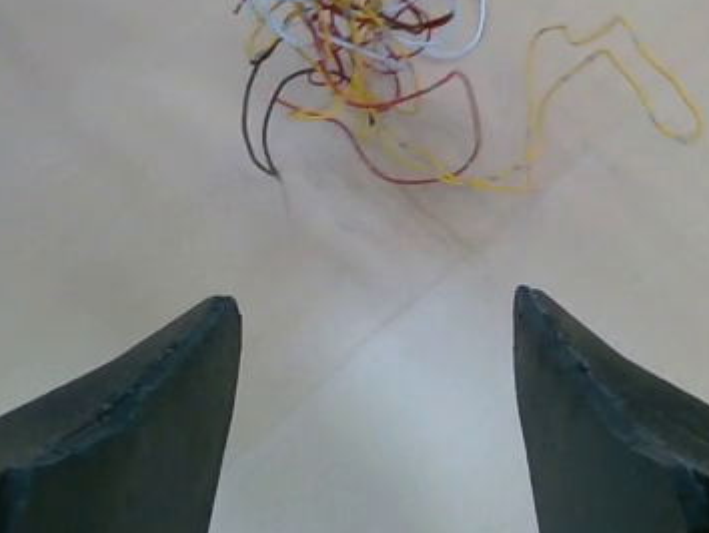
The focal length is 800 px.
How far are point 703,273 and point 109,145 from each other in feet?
0.902

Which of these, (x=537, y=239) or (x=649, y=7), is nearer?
(x=537, y=239)

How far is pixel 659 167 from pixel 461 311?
0.107 m

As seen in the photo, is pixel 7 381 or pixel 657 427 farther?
pixel 7 381

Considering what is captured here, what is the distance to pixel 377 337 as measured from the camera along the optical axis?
32.2cm

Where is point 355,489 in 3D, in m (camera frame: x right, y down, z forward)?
(0.001, 0.082, 0.300)

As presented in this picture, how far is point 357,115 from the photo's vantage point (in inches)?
14.46

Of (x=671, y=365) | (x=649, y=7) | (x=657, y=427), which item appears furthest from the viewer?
(x=649, y=7)

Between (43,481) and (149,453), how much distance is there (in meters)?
0.027

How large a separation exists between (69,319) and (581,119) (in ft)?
0.791

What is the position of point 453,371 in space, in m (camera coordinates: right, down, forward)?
(0.039, 0.041, 0.311)

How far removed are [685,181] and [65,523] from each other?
307 millimetres

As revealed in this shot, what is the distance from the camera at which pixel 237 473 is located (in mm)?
310

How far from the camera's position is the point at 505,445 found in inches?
11.68

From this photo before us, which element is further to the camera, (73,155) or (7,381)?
(73,155)

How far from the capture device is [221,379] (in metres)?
0.137

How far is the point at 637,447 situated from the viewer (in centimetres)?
7.6

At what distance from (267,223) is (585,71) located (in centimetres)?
16.2

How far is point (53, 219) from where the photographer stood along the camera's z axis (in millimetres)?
372

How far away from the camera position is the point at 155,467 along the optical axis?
0.336 feet

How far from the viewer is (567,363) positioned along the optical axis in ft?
0.344

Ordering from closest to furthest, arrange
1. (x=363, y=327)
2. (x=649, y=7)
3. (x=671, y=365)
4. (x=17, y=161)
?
(x=671, y=365), (x=363, y=327), (x=649, y=7), (x=17, y=161)

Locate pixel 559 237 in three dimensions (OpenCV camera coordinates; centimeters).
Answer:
(8.6, -1.2, 32.6)
